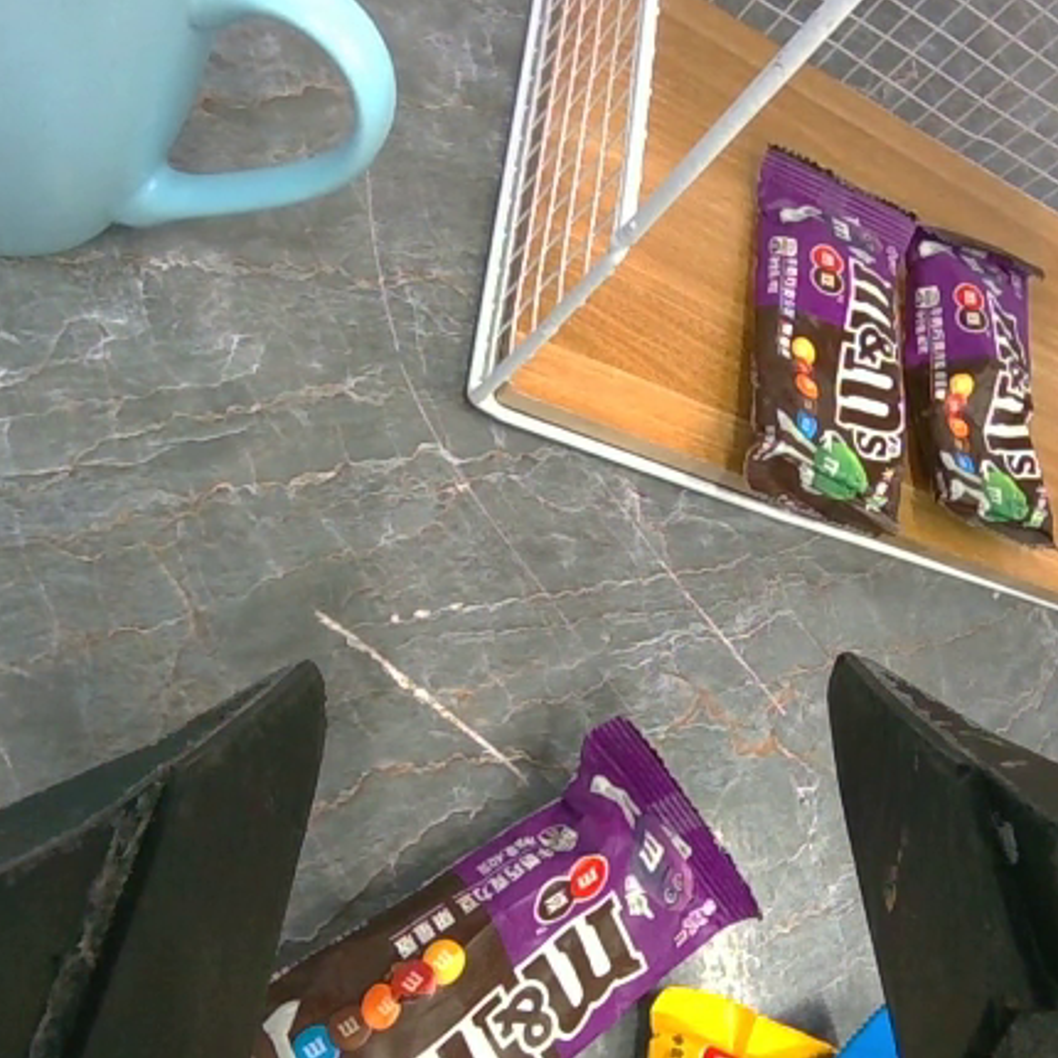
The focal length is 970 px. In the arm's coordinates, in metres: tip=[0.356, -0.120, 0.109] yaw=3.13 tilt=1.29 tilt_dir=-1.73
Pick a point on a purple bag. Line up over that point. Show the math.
Purple bag: at (409, 1034)
Going straight down, the gripper lands at: (385, 776)
Gap right in the image ≈ 0.004 m
Gap up in the image ≈ -0.055 m
Image right, in the arm's axes = (cos(yaw), sin(yaw)) = (cos(3.13), sin(3.13)) = (-1.000, 0.012)
Image up, in the arm's axes = (-sin(yaw), cos(yaw)) = (-0.012, -1.000)
Move = gap right × image right + gap up × image up = 0.004 × (-1.000, 0.012) + (-0.055) × (-0.012, -1.000) = (-0.003, 0.055) m
New position = tip + move = (0.356, -0.120) + (-0.003, 0.055) = (0.353, -0.065) m
Distance to move = √((-0.003)² + 0.055²) = 0.055 m
Lined up to begin with (within 0.02 m)? 0.055 ≥ 0.02, so no
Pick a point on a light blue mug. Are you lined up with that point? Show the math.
Light blue mug: at (6, 104)
Going straight down, the gripper lands at: (385, 776)
Gap right in the image ≈ -0.097 m
Gap up in the image ≈ 0.100 m
Image right, in the arm's axes = (cos(yaw), sin(yaw)) = (cos(3.13), sin(3.13)) = (-1.000, 0.012)
Image up, in the arm's axes = (-sin(yaw), cos(yaw)) = (-0.012, -1.000)
Move = gap right × image right + gap up × image up = -0.097 × (-1.000, 0.012) + 0.100 × (-0.012, -1.000) = (0.096, -0.101) m
New position = tip + move = (0.356, -0.120) + (0.096, -0.101) = (0.452, -0.221) m
Distance to move = √(0.096² + (-0.101)²) = 0.139 m
Lined up (within 0.02 m)? 0.139 ≥ 0.02, so no
